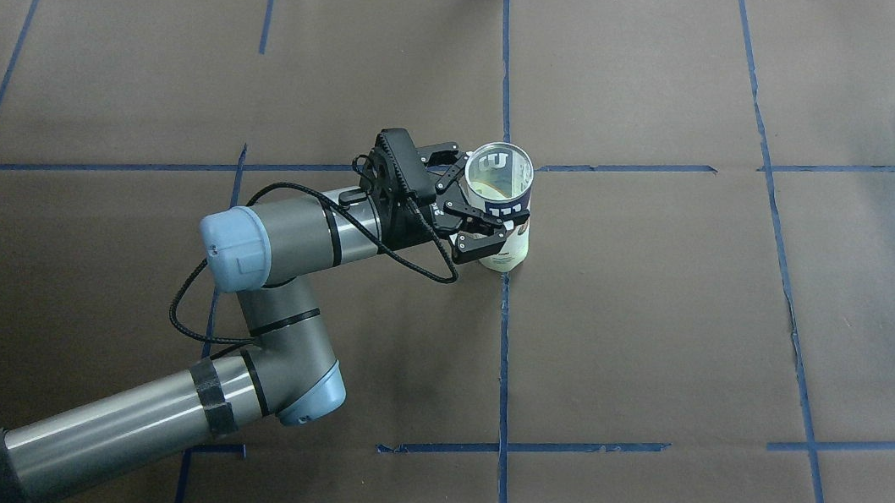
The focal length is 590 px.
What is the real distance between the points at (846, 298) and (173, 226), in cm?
96.4
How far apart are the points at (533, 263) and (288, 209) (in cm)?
38.5
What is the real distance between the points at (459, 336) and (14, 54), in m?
0.87
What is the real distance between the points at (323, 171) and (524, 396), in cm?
44.8
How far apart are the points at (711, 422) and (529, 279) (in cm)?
30.4
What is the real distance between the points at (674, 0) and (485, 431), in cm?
77.3
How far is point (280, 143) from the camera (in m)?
0.90
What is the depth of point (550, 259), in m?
0.85
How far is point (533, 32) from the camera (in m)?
0.98
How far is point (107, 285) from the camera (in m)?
0.82
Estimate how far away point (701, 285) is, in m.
0.83
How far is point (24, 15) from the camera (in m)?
0.98
